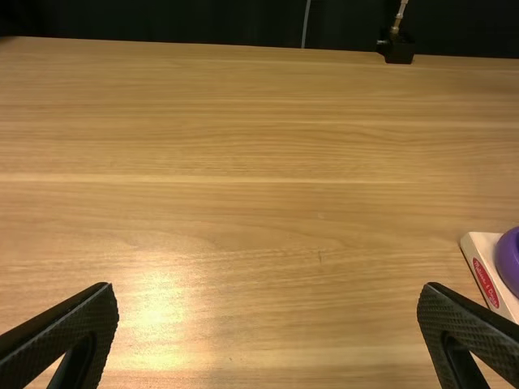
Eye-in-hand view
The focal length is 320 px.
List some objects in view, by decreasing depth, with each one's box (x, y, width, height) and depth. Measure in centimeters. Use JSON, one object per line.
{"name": "black metal clamp", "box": [377, 0, 38, 64], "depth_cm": 52.6}
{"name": "wooden toy base", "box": [460, 232, 59, 91], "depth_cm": 24.1}

